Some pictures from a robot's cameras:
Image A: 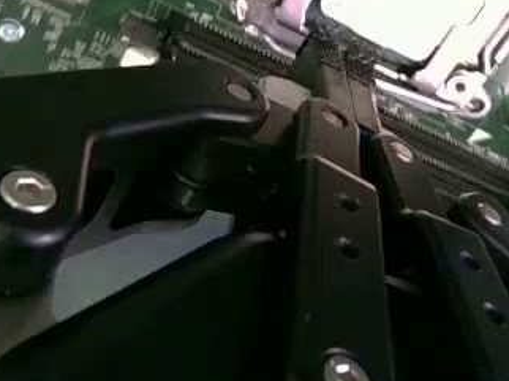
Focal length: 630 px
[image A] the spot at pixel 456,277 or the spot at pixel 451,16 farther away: The spot at pixel 451,16
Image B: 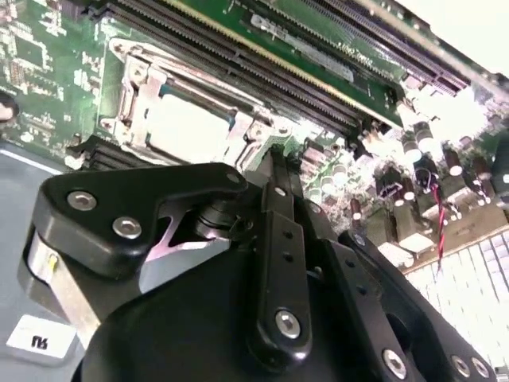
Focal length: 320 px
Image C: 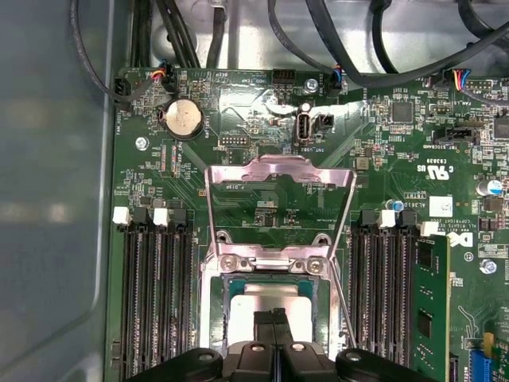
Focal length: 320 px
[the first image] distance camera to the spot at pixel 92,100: 9.1 cm
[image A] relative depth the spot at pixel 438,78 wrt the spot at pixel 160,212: 8.5 cm
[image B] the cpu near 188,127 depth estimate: 17.8 cm
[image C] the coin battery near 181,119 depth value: 17.2 cm
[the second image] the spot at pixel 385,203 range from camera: 21.1 cm
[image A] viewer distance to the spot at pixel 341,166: 10.4 cm
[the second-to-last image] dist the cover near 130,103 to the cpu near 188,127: 3.4 cm
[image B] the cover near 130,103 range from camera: 17.6 cm
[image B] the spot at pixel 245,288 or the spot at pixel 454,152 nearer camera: The spot at pixel 245,288
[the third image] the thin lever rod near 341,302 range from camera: 17.1 cm
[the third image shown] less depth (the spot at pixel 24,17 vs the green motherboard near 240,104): The spot at pixel 24,17
